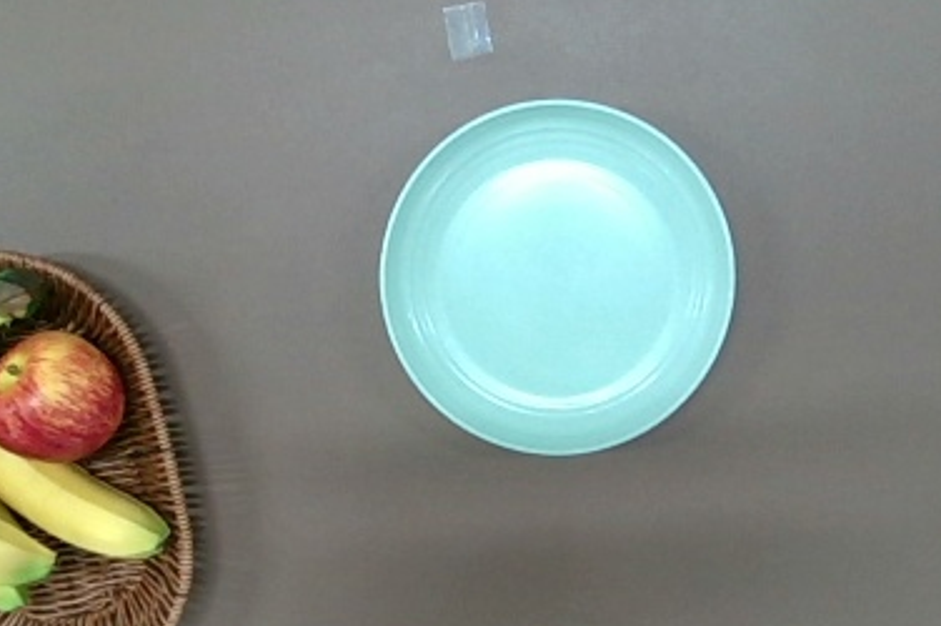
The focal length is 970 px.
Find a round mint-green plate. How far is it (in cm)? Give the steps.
Location: (559, 251)
Endpoints: (381, 277), (734, 277)
Size in pixels = 734 - 381 = 353 px
Physical size ≈ 19.6 cm
Distance from the camera = focal length · physical size / size in pixels = 970 · 19.6 / 353 = 53.9 cm
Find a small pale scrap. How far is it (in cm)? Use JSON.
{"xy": [464, 18], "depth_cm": 54.9}
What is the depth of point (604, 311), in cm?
55.6
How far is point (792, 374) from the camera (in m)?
0.555
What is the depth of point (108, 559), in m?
0.612
